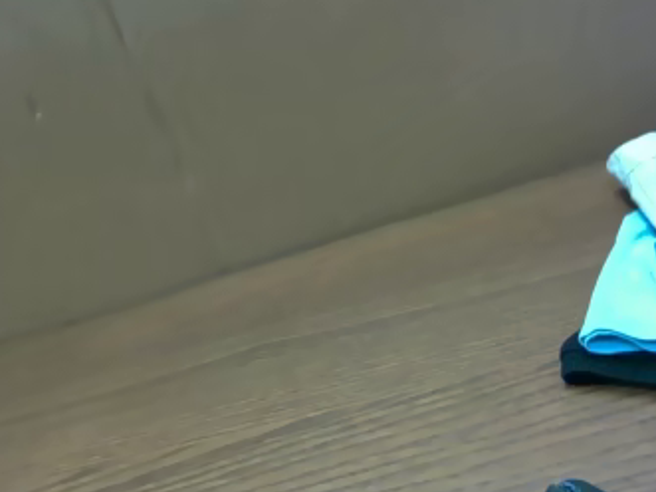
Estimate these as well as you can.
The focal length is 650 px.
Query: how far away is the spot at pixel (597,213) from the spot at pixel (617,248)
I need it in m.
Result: Approximately 0.112 meters.
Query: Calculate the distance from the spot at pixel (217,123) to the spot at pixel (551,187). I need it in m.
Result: Approximately 0.302 meters.
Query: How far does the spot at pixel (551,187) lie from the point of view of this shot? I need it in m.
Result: Approximately 0.603 meters.
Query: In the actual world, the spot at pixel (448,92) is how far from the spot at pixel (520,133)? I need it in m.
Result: Approximately 0.079 meters.
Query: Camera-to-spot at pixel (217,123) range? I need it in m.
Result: Approximately 0.578 meters.
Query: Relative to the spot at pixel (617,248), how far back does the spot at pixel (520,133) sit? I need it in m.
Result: Approximately 0.185 meters.
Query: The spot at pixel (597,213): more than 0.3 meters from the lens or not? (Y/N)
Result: Y.
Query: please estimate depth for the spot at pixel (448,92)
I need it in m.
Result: Approximately 0.587 meters.
